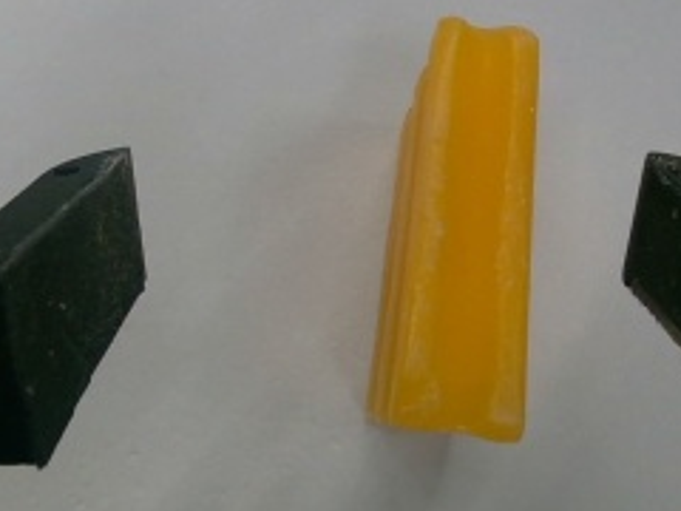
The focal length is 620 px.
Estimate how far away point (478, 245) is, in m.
0.147
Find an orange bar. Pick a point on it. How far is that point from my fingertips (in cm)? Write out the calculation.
Where the fingertips would meet: pixel (373, 172), depth ~ 10.8 cm
Orange bar: pixel (449, 361), depth ~ 13.8 cm
Ahead = object depth - fingertip depth = 13.8 - 10.8 = 3.0 cm
Right of the fingertips ~ 1.8 cm
Down from the fingertips ~ 4.1 cm
Distance = sqrt(ahead**2 + right**2 + down**2) = sqrt(3.0**2 + 1.8**2 + 4.1**2) = 5.4 cm
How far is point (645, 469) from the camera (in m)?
0.197
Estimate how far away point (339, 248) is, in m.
0.217
